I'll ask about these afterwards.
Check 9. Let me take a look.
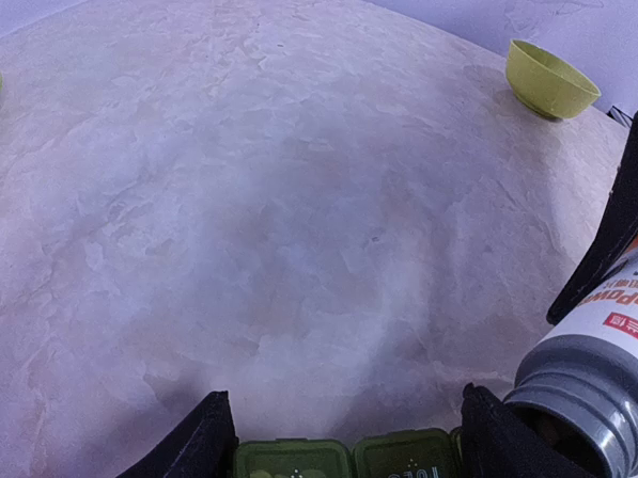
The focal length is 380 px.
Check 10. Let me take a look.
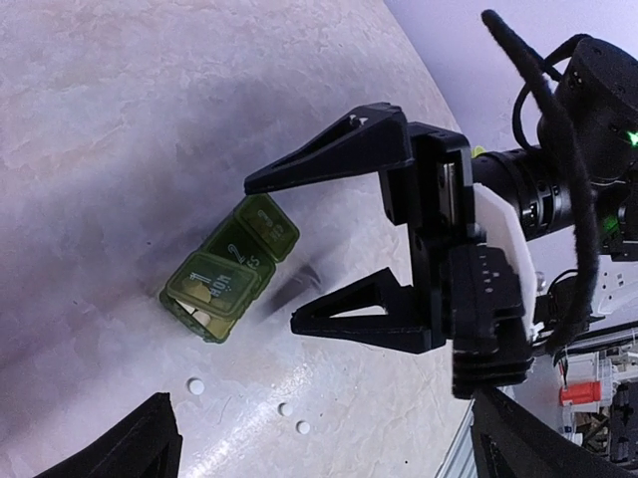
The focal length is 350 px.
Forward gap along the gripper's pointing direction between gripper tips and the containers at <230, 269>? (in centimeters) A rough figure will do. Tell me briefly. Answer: 7 centimetres more.
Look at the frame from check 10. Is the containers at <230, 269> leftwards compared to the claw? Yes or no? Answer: yes
